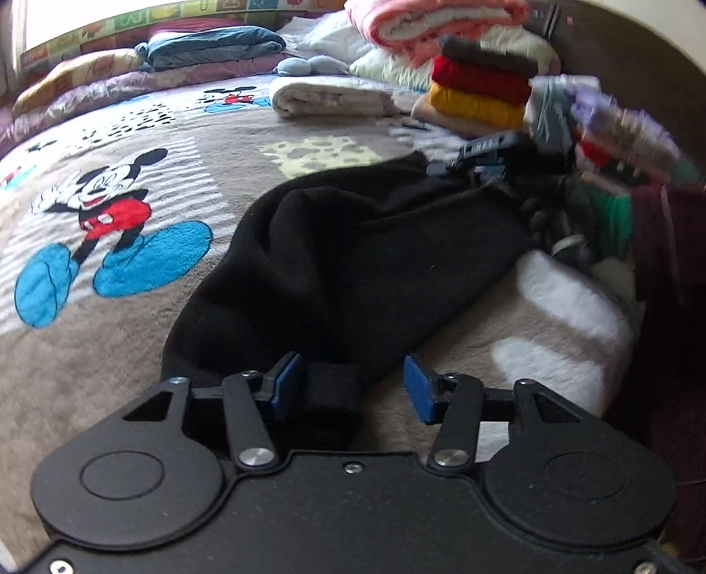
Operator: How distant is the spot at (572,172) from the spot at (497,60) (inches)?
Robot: about 13.0 inches
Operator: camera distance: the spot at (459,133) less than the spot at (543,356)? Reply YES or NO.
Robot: NO
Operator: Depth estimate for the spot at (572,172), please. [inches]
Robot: about 10.9 inches
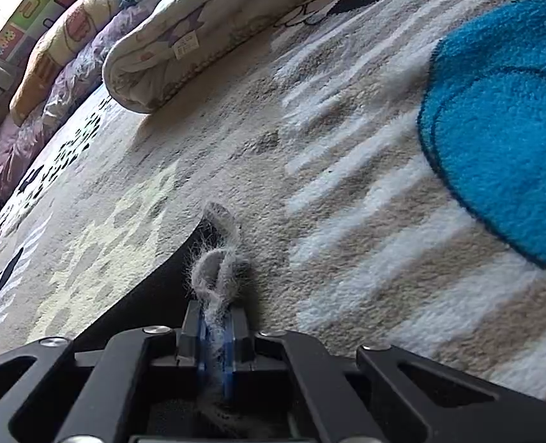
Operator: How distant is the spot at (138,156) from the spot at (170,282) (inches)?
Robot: about 8.4 inches
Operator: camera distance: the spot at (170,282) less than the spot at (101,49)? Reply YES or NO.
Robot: YES
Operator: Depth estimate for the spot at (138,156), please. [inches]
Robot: about 13.9 inches
